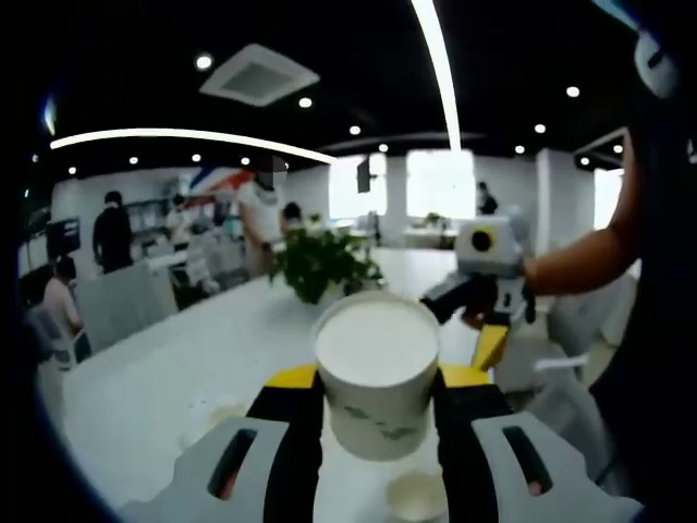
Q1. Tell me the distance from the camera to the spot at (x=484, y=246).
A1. The depth is 23.5 centimeters.

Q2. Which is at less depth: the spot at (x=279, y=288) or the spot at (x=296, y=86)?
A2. Closer: the spot at (x=279, y=288)

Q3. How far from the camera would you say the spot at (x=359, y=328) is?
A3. 9.3 centimeters or so.

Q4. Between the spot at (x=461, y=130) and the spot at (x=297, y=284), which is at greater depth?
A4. The farther one is the spot at (x=461, y=130).

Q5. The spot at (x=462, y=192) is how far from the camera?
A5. Estimated at 504.3 centimeters.

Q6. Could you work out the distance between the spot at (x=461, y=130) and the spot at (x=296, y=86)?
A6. Around 355.0 centimeters.

